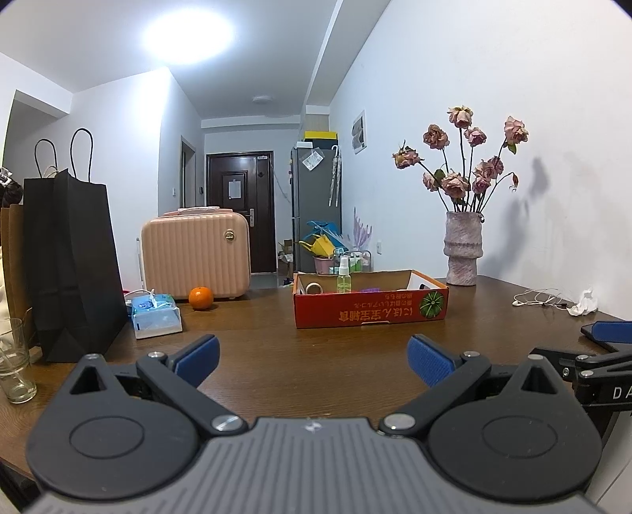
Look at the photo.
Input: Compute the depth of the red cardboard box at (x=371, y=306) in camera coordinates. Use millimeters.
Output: The red cardboard box at (x=371, y=306) sits about 576 mm away.
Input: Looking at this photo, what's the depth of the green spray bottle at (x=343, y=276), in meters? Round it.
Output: That's 0.65 m.
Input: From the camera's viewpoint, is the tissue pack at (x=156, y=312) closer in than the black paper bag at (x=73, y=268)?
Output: No.
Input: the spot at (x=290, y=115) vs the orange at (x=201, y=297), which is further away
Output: The spot at (x=290, y=115).
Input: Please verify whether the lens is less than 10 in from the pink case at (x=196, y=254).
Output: No.
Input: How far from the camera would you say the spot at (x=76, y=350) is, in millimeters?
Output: Maybe 366 mm.
